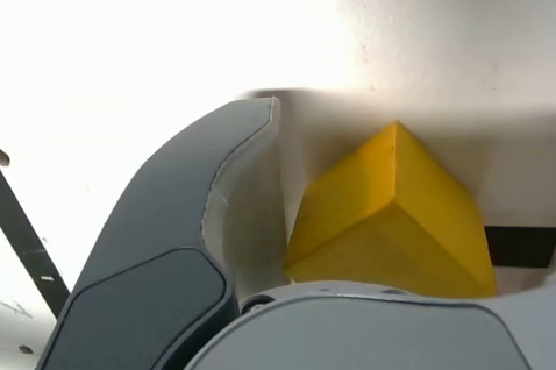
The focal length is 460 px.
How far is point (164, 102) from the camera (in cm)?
15.5
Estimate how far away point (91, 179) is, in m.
0.182
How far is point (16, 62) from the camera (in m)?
0.161
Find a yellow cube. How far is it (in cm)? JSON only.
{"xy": [389, 220], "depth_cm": 11.0}
